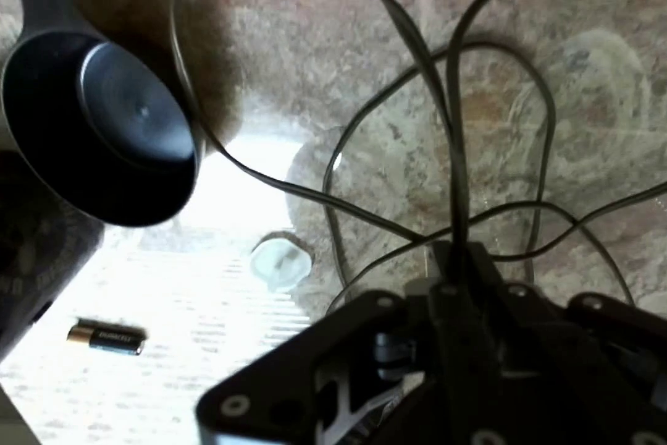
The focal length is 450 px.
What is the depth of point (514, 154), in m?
0.24
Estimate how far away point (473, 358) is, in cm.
9.2
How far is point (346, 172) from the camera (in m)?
0.25
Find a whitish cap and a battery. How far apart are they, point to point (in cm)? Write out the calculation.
Whitish cap: at (281, 264), depth ≈ 28.5 cm
Battery: at (107, 339), depth ≈ 31.9 cm
Offset in the image plane ≈ 14.1 cm
Depth offset = 31.9 − 28.5 = 3.4 cm
Distance = √(offset in the image plane² + depth offset²) = √(14.1² + 3.4²) = 14.5 cm
